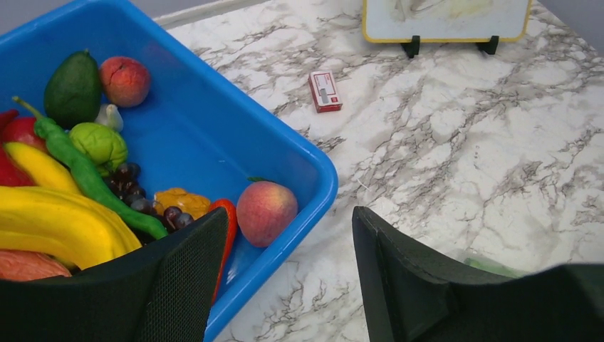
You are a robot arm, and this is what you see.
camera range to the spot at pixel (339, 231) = 16 in
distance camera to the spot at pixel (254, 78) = 20 in
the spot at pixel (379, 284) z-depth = 4 in
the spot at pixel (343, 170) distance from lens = 17 in
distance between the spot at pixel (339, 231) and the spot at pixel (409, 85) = 11 in
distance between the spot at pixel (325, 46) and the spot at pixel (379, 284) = 20 in
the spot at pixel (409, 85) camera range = 20 in
